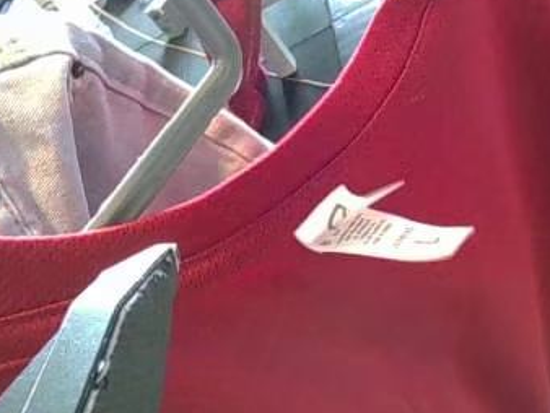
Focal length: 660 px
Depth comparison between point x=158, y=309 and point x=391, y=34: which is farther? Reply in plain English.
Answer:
As for point x=158, y=309 and point x=391, y=34, the farther away is point x=391, y=34.
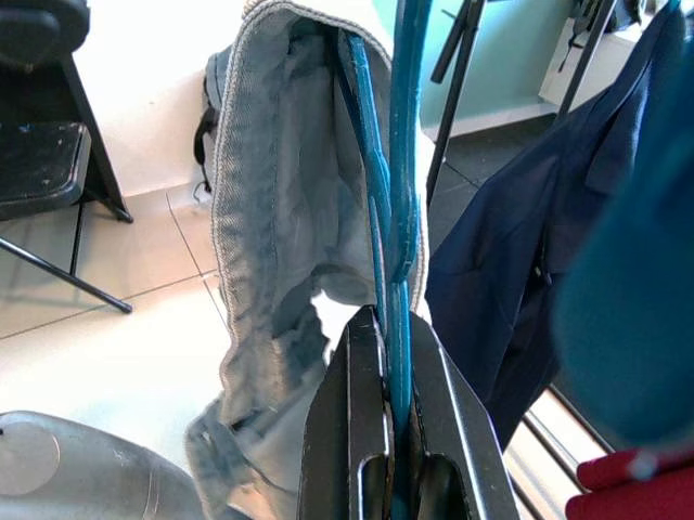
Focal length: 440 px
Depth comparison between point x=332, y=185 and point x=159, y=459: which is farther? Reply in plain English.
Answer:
As for point x=332, y=185 and point x=159, y=459, the farther away is point x=159, y=459.
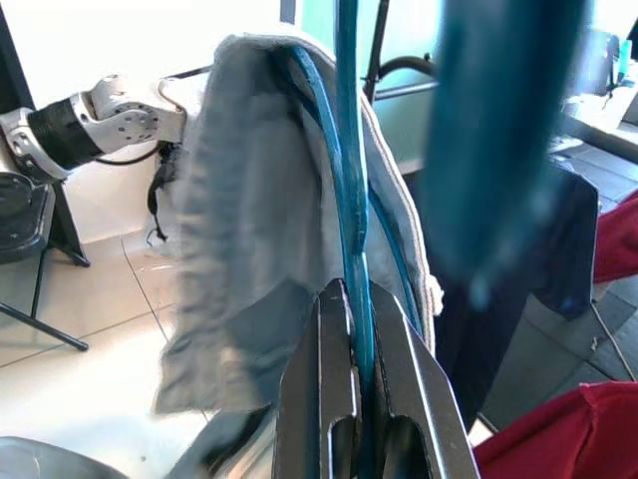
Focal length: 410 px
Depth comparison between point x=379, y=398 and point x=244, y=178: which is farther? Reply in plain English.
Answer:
As for point x=379, y=398 and point x=244, y=178, the farther away is point x=244, y=178.
